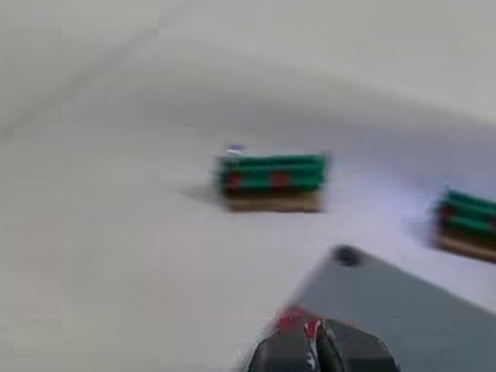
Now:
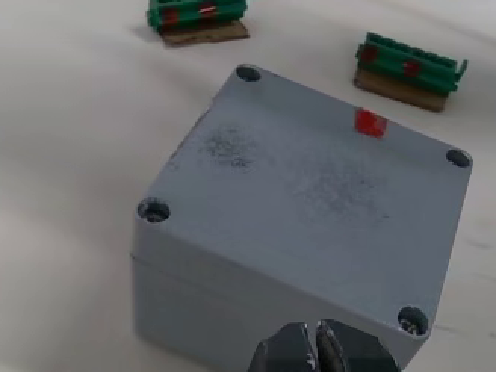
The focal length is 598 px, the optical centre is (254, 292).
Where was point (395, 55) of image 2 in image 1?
[477, 212]
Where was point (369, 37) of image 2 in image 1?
[450, 194]
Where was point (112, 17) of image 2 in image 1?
[177, 182]
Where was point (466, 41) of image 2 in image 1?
out of view
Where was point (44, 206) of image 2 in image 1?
out of view
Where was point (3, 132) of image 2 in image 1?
[62, 317]
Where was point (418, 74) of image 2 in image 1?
out of view
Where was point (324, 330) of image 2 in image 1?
on the gripper
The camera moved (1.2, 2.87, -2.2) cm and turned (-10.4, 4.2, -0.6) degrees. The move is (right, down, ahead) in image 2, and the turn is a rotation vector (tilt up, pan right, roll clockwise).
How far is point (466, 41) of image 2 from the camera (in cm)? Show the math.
Same point in image 1: out of view, so can't triangulate
Depth by eye ≈ 29.6 cm
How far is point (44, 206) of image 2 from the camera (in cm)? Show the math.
Same point in image 1: out of view, so can't triangulate
Depth by eye ≈ 18.9 cm
